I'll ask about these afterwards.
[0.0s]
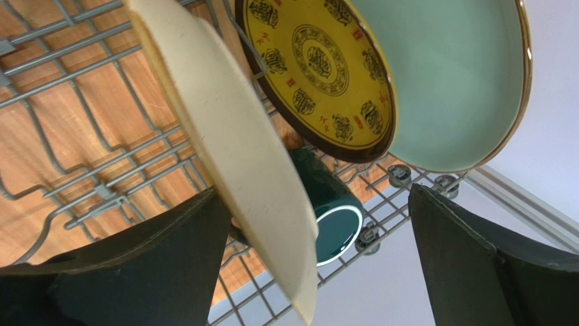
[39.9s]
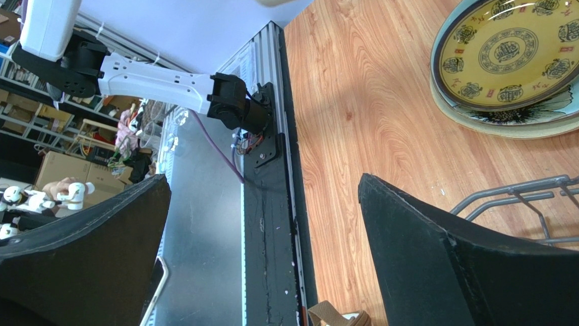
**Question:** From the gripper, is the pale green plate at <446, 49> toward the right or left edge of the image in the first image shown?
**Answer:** right

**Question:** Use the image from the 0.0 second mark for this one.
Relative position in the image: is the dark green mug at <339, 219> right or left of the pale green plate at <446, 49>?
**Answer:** left

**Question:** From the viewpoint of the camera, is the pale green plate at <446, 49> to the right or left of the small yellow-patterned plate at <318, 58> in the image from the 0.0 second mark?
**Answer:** right

